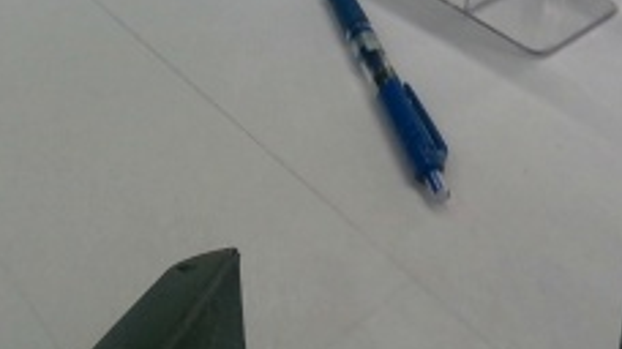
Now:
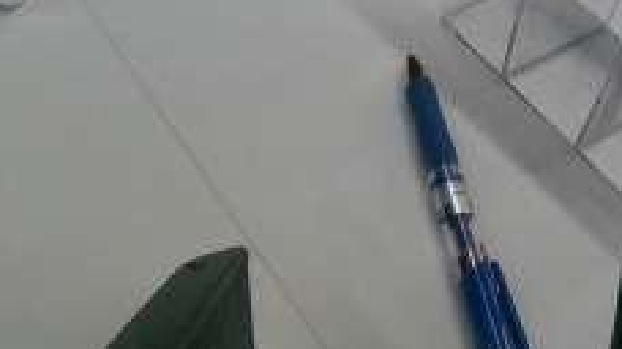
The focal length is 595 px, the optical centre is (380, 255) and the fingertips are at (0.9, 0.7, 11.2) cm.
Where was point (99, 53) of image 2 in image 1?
out of view
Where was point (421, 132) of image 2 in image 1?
[338, 9]
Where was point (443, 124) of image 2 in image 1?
[354, 0]
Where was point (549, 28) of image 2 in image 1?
out of view
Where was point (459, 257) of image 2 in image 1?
[374, 77]
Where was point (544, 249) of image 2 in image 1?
[447, 76]
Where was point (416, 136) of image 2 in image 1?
[335, 15]
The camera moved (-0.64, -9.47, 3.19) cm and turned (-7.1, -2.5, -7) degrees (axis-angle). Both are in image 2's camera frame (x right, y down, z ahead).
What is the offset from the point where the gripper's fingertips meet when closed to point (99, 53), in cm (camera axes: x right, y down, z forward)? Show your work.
Match in image 1: out of view, so can't triangulate
Depth by eye: about 23.4 cm
Right of the camera: about -11.2 cm
Down from the camera: about -8.0 cm
Offset = (right, down, depth) - fingertips = (-11.2, -8.0, 23.4) - (0.9, 0.7, 11.2) = (-12.1, -8.7, 12.2) cm
Is that point where the fingertips would close? no
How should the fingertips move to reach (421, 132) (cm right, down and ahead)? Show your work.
Match in image 1: (338, 9)
Lens distortion: small
With the camera's turn undone = (338, 9) rotated by (7.1, 2.5, 7) degrees = (399, -84)
Shift in y = -84 - 132 = -216 px
Pixels from centre = -84 - 255 = -339 px
Depth = (focal length * move down - pixels from centre * move ahead) / shift = (595 * (-9.47) - (-339) * 3.19) / (-216) = (-5634.65 - (-1081.41)) / (-216) = -4553.24 / (-216) = 21.1 cm
Right of the camera = (x - centre x) * depth / focal length = (421 - 380) * 21.1 / 595 = 1.5 cm
Down from the camera = (y - centre y) * depth / focal length = (132 - 255) * 21.1 / 595 = -4.4 cm
Offset = (right, down, depth) - fingertips = (1.5, -4.4, 21.1) - (0.9, 0.7, 11.2) = (0.6, -5.1, 9.9) cm
Is that point where the fingertips would close? no
